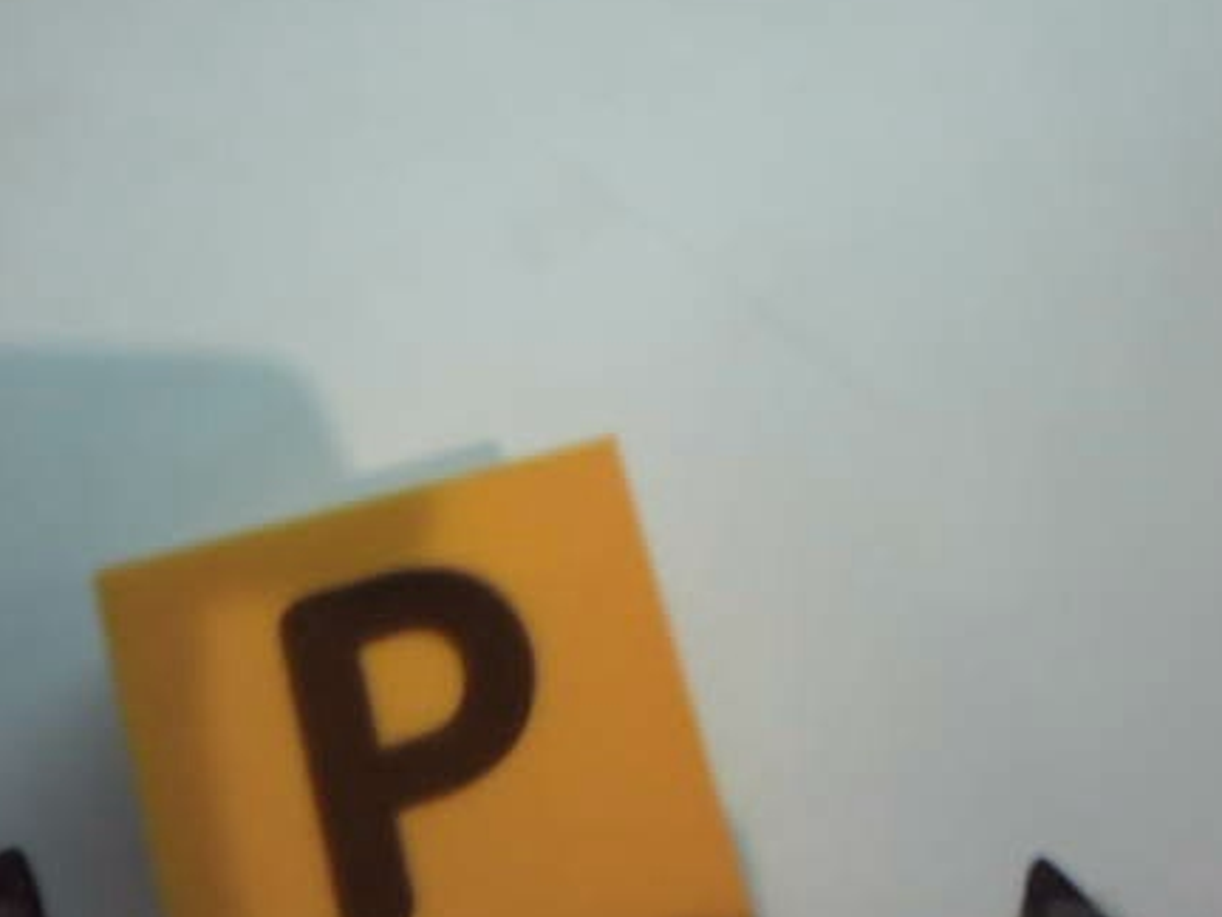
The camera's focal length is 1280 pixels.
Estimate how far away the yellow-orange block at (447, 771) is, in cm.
11.1
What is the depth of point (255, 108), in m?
0.18
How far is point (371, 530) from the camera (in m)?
0.12
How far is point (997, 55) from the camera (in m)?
0.21
